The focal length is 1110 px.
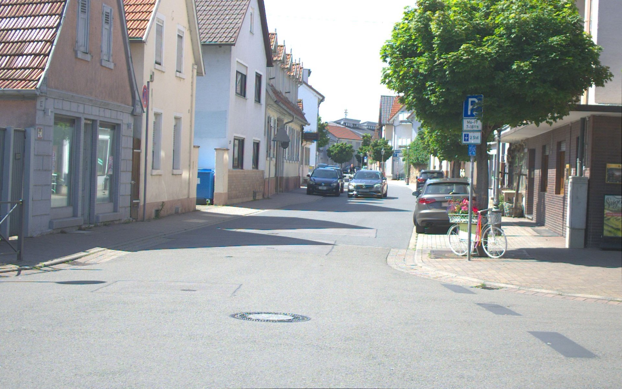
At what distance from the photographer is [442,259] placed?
68.0 ft

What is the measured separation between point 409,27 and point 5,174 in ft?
27.0

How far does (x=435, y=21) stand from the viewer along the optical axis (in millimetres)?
20313

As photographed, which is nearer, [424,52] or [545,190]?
[424,52]

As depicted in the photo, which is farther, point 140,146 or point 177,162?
point 177,162

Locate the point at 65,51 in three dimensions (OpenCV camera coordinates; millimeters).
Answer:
(-4743, -2689, 21608)

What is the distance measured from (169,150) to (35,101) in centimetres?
960

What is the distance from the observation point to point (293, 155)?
194ft

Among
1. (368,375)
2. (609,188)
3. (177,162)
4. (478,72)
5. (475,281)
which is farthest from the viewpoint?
(177,162)

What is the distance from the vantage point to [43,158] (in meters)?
20.8

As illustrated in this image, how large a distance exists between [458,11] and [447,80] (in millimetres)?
1511

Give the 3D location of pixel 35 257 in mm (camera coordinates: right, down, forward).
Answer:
(-4337, 1050, 17576)

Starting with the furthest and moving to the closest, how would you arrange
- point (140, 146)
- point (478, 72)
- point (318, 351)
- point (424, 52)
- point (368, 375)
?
point (140, 146)
point (424, 52)
point (478, 72)
point (318, 351)
point (368, 375)

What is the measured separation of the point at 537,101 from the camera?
1982 cm

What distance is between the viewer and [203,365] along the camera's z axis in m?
8.17

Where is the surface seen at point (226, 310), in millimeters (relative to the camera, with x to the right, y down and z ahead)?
(-840, 1218, 11348)

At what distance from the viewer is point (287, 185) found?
59.1 m

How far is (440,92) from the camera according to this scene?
20790mm

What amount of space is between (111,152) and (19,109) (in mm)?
5018

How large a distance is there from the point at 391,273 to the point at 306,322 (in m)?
7.26

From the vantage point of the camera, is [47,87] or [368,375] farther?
[47,87]

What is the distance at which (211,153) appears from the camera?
40.8m

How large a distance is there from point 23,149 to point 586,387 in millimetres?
14108
